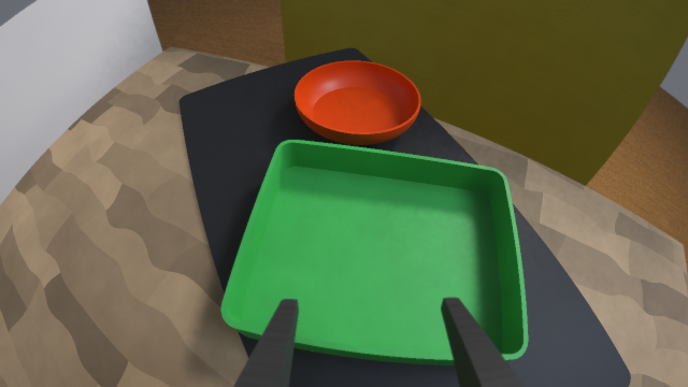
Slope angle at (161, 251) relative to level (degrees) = 0
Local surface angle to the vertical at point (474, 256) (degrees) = 90
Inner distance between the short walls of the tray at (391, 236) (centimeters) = 18
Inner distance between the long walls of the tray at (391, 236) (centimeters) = 14
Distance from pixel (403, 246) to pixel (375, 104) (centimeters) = 16
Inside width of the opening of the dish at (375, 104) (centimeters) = 12
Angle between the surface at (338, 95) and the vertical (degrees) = 89
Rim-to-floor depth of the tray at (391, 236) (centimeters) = 3
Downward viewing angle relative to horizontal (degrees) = 54
